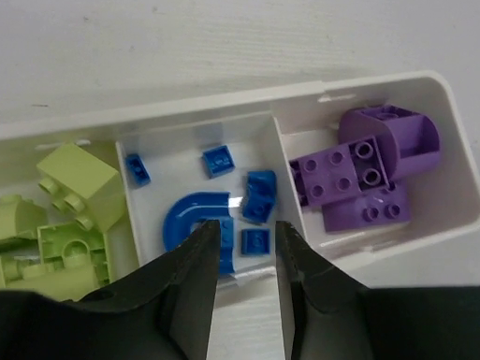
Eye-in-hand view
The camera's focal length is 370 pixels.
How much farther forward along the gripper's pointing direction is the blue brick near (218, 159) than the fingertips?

The blue brick near (218, 159) is 7 centimetres ahead.

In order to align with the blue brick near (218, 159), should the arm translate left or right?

Looks like left.

